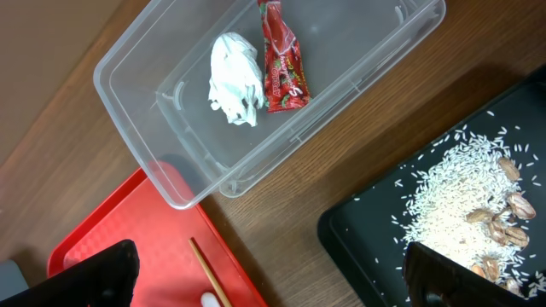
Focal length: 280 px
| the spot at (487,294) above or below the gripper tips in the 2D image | below |
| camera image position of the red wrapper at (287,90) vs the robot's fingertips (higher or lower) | higher |
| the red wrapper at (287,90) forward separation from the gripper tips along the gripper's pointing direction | 24.0cm |
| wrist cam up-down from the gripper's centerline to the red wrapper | up 0.5cm |
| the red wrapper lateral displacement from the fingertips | right 1.7cm |
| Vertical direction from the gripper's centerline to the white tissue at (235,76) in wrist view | up |
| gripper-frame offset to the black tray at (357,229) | right 9.4cm, down 13.3cm, forward 17.1cm |
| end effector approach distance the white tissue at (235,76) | 25.4cm |
